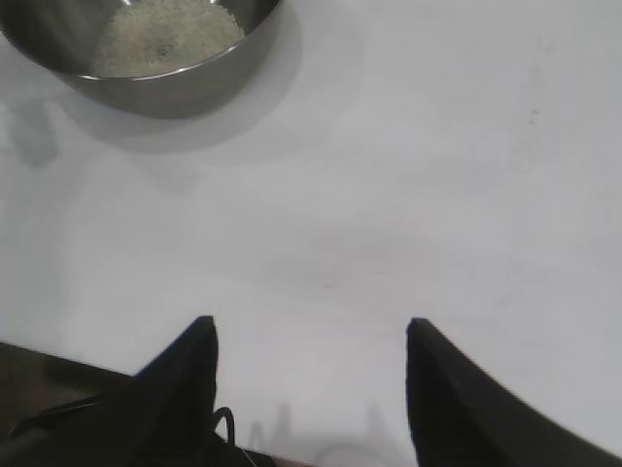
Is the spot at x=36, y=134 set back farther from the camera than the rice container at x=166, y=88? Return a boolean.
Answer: true
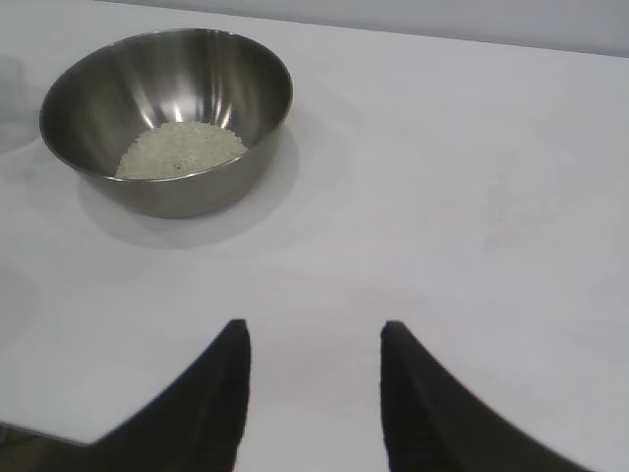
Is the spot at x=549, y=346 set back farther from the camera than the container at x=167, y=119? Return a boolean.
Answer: false
